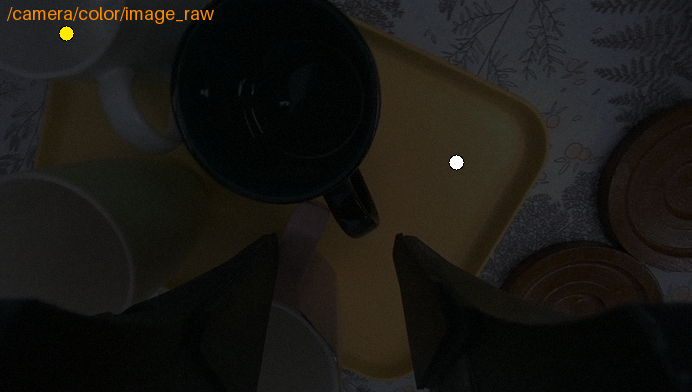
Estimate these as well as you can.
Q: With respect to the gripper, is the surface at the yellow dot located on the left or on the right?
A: left
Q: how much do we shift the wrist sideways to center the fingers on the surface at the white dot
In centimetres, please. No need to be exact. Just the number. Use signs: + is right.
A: +7
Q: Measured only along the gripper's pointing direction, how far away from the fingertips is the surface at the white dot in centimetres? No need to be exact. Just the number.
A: 8
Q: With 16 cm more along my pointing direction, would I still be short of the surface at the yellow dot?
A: no
